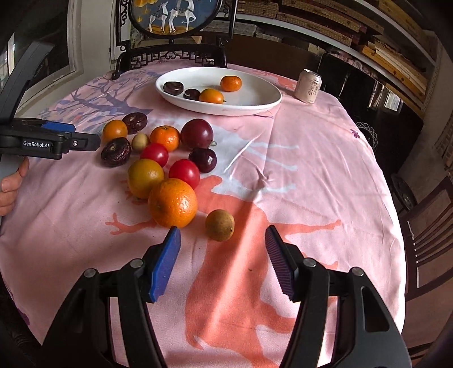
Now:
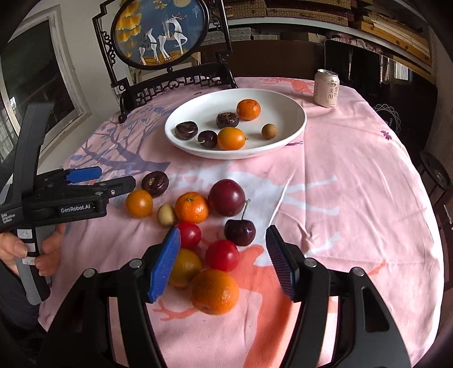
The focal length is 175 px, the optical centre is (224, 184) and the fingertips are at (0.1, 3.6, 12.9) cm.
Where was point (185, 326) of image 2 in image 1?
[132, 240]
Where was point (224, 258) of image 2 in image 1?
[186, 173]
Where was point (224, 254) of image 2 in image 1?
[186, 170]
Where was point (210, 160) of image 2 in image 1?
[189, 112]
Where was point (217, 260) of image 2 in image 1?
[179, 173]
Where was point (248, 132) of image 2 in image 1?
[227, 99]
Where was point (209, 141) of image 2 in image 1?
[192, 97]
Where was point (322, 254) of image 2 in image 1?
[277, 194]
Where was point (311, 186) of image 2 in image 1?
[274, 146]
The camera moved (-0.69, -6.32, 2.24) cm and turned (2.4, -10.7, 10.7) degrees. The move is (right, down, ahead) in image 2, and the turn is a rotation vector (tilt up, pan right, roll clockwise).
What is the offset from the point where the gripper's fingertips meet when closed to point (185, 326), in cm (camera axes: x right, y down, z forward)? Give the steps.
Same point in image 1: (132, 240)
Lens distortion: too large to triangulate
Estimated depth: about 11.6 cm
Right of the camera: about -3.5 cm
Down from the camera: about 12.8 cm
Offset = (right, down, depth) - fingertips = (-3.5, 12.8, 11.6) - (0.1, 3.6, 12.9) = (-3.6, 9.2, -1.3) cm
If I closed now, would that point be between the fingertips? no
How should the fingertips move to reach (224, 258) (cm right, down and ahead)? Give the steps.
Same point in image 1: (186, 173)
Lens distortion: too large to triangulate
Estimated depth: about 13.6 cm
Right of the camera: about 0.0 cm
Down from the camera: about 6.1 cm
Offset = (right, down, depth) - fingertips = (0.0, 6.1, 13.6) - (0.1, 3.6, 12.9) = (-0.1, 2.5, 0.7) cm
If I closed now, would that point be between the fingertips? no
